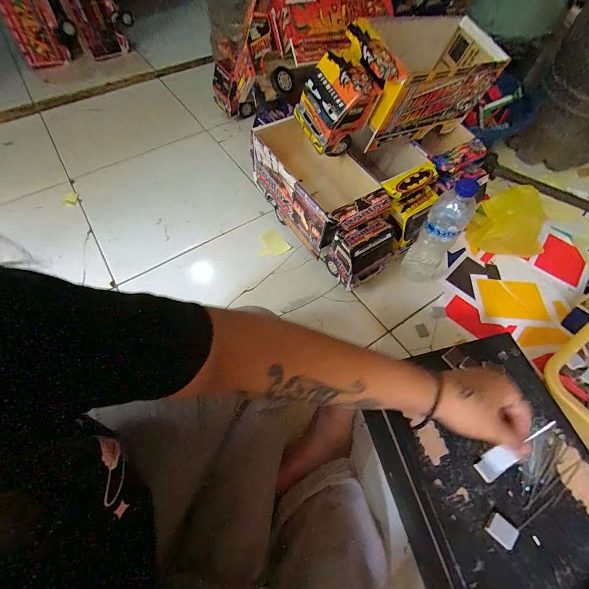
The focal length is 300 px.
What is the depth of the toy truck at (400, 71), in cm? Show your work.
Edge pixels: (305, 82), (498, 77)
Real size ≈ 33.7 cm
Size in pixels = √((498 − 305)² + (82 − 77)²) = 193 px
Distance = focal length × real size ÷ size in pixels = 300 × 33.7 ÷ 193 = 52.4 cm
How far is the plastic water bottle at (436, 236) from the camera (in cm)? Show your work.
Edge pixels: (471, 178), (415, 281)
Real size ≈ 21.5 cm
Size in pixels = √((471 − 415)² + (281 − 178)²) = 117 px
Distance = focal length × real size ÷ size in pixels = 300 × 21.5 ÷ 117 = 55.1 cm
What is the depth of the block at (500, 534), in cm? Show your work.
Edge pixels: (489, 520), (515, 543)
Real size ≈ 3.6 cm
Size in pixels = √((515 − 489)² + (543 − 520)²) = 35 px
Distance = focal length × real size ÷ size in pixels = 300 × 3.6 ÷ 35 = 30.9 cm
